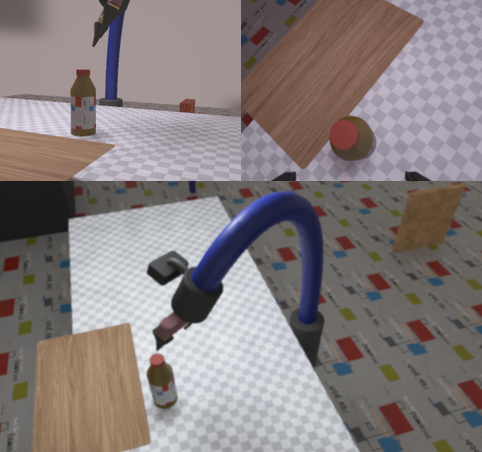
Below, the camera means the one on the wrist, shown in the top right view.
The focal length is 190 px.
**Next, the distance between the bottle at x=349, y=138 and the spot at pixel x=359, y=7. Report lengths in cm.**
32.2 centimeters

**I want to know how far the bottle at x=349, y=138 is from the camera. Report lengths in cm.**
19.4 centimeters

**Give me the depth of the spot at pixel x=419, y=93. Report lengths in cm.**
34.0 centimeters

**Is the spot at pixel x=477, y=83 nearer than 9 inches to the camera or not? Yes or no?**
no

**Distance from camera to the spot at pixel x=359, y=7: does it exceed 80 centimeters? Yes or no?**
no

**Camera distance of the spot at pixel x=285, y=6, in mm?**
1267 millimeters

